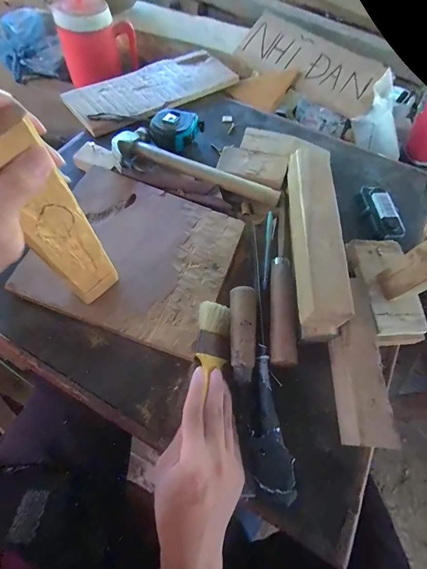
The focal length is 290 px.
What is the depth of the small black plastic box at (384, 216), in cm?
46.3
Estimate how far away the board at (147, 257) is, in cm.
39.2
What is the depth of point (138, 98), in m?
0.588
